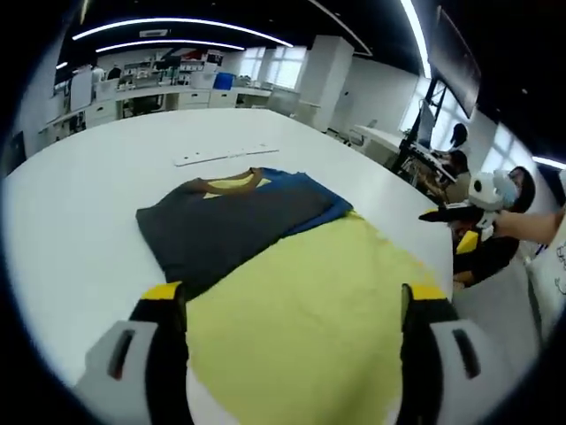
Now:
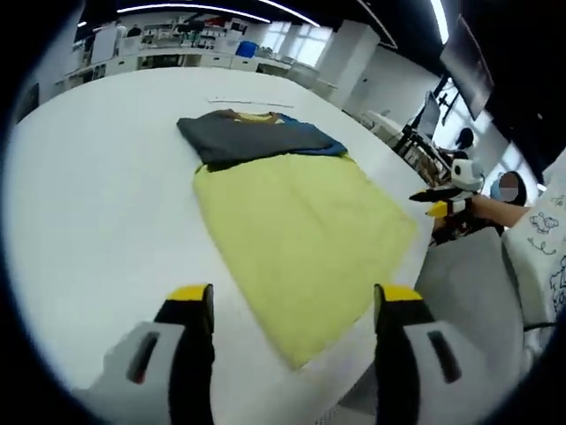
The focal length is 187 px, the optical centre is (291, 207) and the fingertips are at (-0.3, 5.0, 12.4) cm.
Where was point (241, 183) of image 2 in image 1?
[227, 308]
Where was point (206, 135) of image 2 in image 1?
[172, 240]
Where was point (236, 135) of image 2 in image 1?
[211, 226]
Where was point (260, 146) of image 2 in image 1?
[244, 241]
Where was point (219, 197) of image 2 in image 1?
[201, 337]
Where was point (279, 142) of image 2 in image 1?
[267, 225]
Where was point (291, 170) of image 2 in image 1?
[287, 263]
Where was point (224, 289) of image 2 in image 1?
out of view
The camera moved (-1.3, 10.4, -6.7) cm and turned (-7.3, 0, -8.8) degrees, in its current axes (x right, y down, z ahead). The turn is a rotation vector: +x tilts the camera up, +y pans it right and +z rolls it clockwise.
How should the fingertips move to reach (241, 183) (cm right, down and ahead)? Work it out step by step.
Match in image 1: (227, 308)
Lens distortion: too large to triangulate
Depth ≈ 23.3 cm
Right of the camera ≈ -6.4 cm
Down from the camera ≈ -3.0 cm
Offset = (right, down, depth) - fingertips = (-6.4, -3.0, 23.3) - (-0.3, 5.0, 12.4) = (-6.1, -8.0, 10.9) cm
Is that point where the fingertips would close? no
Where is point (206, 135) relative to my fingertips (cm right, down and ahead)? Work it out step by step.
Match in image 1: (172, 240)
Lens distortion: too large to triangulate
Depth ≈ 26.8 cm
Right of the camera ≈ -14.0 cm
Down from the camera ≈ -11.7 cm
Offset = (right, down, depth) - fingertips = (-14.0, -11.7, 26.8) - (-0.3, 5.0, 12.4) = (-13.7, -16.7, 14.4) cm
Is that point where the fingertips would close? no
